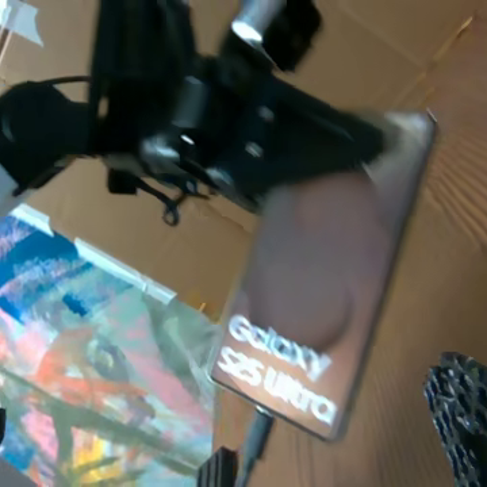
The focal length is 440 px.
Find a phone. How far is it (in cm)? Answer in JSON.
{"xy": [333, 218], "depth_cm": 21.6}
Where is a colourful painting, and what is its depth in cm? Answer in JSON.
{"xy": [25, 318], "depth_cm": 98.9}
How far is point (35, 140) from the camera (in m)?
0.295
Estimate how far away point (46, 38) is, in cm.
71.2
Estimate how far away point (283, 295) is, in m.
0.221
